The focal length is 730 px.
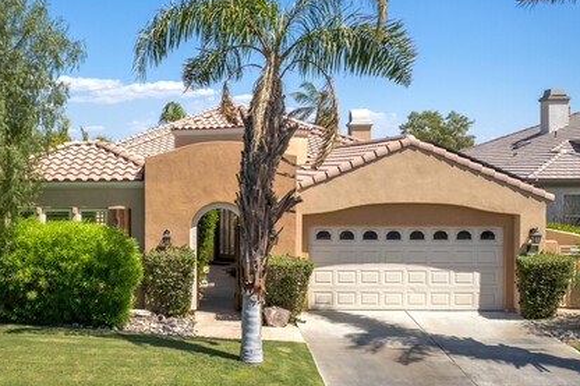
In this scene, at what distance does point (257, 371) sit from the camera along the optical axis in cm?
1181

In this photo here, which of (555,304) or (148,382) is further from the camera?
(555,304)

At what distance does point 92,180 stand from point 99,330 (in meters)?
4.03

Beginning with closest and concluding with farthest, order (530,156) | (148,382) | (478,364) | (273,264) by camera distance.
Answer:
(148,382), (478,364), (273,264), (530,156)

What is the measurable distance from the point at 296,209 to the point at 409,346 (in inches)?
169

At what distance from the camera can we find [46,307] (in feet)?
47.6

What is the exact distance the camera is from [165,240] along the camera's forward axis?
16.4 metres

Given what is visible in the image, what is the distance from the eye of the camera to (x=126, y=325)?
1509 cm

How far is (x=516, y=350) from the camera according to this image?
1393 centimetres

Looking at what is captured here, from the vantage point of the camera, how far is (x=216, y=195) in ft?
54.7

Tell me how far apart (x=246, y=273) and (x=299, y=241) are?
4567 mm

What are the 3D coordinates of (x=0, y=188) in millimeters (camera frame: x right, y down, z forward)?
(-4774, -68, 12022)

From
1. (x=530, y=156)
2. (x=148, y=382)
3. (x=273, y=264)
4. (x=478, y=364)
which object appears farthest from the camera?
(x=530, y=156)

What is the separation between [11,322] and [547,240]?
12.3m

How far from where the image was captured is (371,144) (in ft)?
61.1

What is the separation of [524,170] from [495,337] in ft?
42.8

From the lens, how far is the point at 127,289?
48.2ft

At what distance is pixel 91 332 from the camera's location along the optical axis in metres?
14.0

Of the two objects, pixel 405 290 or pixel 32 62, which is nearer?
pixel 32 62

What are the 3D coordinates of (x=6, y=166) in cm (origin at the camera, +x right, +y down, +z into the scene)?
(-465, -43, 1196)

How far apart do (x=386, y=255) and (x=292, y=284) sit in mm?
2781

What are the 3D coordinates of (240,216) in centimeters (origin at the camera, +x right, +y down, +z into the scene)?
(-85, 41, 1256)

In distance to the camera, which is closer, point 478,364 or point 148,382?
point 148,382
